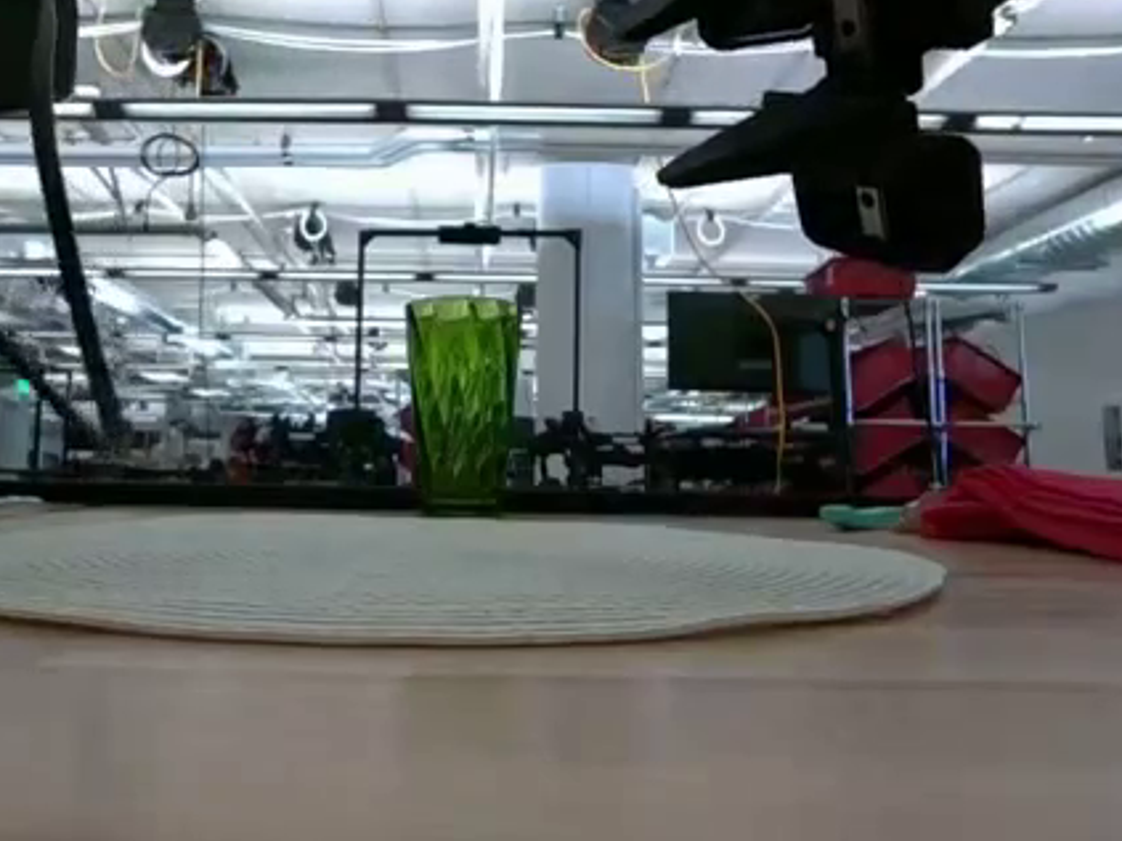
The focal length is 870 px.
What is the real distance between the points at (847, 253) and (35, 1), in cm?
30.0
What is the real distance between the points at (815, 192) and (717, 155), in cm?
8.9
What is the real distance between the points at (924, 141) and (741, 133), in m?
0.07
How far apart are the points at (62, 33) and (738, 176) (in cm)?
23.7
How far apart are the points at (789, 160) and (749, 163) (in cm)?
1.3
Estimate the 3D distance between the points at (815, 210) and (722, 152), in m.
0.09
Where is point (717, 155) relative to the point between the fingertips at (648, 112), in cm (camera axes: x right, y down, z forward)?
2.2, 1.0, 0.8
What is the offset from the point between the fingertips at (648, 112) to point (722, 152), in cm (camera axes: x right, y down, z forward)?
2.4, 0.9, 0.8
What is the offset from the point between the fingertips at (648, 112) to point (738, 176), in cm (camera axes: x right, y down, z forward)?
2.9, 1.6, 0.8
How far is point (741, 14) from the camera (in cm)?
32.4
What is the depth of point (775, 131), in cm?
26.3
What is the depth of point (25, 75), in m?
0.29
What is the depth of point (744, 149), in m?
0.26
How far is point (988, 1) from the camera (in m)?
0.26
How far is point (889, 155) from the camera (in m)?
0.26
